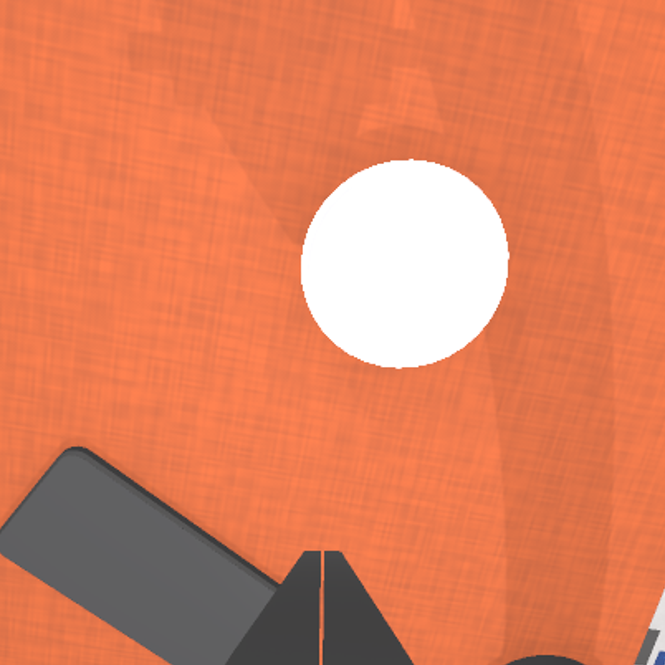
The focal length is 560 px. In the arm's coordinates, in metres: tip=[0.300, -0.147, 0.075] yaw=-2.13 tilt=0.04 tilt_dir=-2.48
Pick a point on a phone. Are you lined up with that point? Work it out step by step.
Phone: at (136, 563)
Spot straight below the gripper: (316, 405)
Error right in the picture ≈ -0.096 m
Error up in the picture ≈ -0.088 m
Picture right, in the arm's axes = (cos(yaw), sin(yaw)) = (cos(-2.13), sin(-2.13)) = (-0.531, -0.848)
Picture up, in the arm's axes = (-sin(yaw), cos(yaw)) = (0.848, -0.531)
Move = error right × picture right + error up × picture up = -0.096 × (-0.531, -0.848) + (-0.088) × (0.848, -0.531) = (-0.024, 0.128) m
Target = tip + move = (0.300, -0.147) + (-0.024, 0.128) = (0.276, -0.019) m
Distance to move = √((-0.024)² + 0.128²) = 0.130 m
Lined up (within 0.02 m)? 0.130 ≥ 0.02, so no
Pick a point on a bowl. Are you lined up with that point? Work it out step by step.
Bowl: at (404, 263)
Spot straight below the gripper: (316, 405)
Error right in the picture ≈ 0.041 m
Error up in the picture ≈ 0.074 m
Picture right, in the arm's axes = (cos(yaw), sin(yaw)) = (cos(-2.13), sin(-2.13)) = (-0.531, -0.848)
Picture up, in the arm's axes = (-sin(yaw), cos(yaw)) = (0.848, -0.531)
Move = error right × picture right + error up × picture up = 0.041 × (-0.531, -0.848) + 0.074 × (0.848, -0.531) = (0.041, -0.074) m
Target = tip + move = (0.300, -0.147) + (0.041, -0.074) = (0.341, -0.221) m
Distance to move = √(0.041² + (-0.074)²) = 0.085 m
Lined up (within 0.02 m)? 0.085 ≥ 0.02, so no
